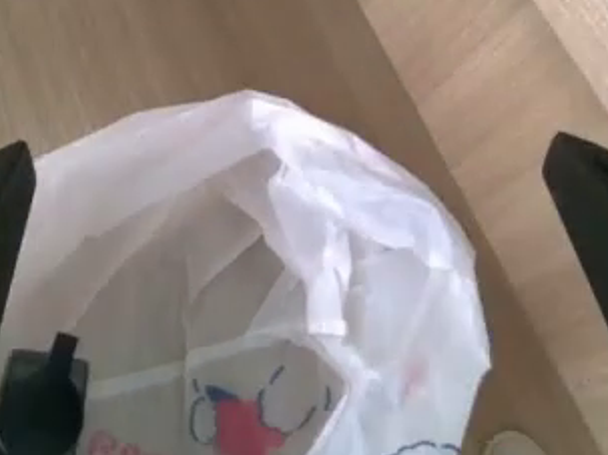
Input: What's the z-distance of the point at (428,237) from the camera?
Output: 33.5 cm
Input: How far back from the lens is the point at (157,339)?
Output: 39.5 cm
Input: How far back from the lens is the point at (470,359)?
Output: 30.9 cm
Input: Which object has the greater depth, the point at (520,101) or the point at (436,273)?
Output: the point at (520,101)
Input: Work out how far the point at (514,143) is from the camera's viewpoint.
Output: 50.1 cm
Input: Estimate the distance between the camera and the point at (191,53).
Output: 49.7 cm
